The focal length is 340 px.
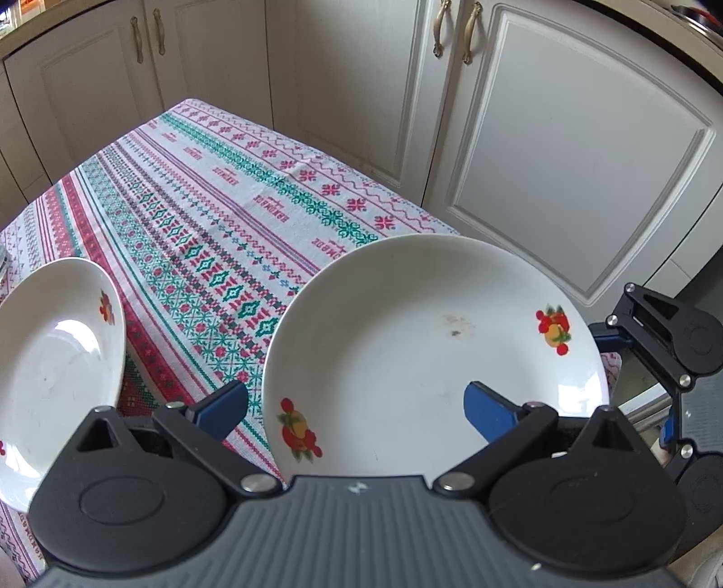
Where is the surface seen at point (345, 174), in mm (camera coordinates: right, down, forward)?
(-11, -112, 275)

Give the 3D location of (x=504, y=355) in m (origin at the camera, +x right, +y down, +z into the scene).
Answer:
(0.087, 0.030, 0.185)

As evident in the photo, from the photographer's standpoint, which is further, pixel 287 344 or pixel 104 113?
pixel 104 113

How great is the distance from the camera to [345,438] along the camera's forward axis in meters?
0.158

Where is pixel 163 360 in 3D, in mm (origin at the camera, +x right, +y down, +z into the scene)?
(-118, 34, 178)

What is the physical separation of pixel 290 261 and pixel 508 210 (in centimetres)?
64.2

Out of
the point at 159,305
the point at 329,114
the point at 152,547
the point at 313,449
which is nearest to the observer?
the point at 152,547

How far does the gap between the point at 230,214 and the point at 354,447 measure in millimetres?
193

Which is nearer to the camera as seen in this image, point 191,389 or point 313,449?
point 313,449

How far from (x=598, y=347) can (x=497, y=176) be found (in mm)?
609

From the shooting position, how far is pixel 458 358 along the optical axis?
184 mm

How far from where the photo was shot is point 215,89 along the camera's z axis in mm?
793

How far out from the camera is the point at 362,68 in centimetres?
68.0

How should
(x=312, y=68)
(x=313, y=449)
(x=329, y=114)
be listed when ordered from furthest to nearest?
(x=329, y=114) → (x=312, y=68) → (x=313, y=449)

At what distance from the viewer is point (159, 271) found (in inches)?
8.34

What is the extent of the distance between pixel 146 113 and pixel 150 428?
0.963 meters

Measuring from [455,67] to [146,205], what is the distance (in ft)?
2.045

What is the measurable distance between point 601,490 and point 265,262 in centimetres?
21.8

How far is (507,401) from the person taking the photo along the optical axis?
10.9 cm

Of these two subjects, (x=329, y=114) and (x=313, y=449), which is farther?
(x=329, y=114)

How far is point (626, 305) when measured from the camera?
15.9cm

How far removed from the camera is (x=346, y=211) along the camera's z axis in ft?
0.825

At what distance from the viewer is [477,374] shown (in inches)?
7.07
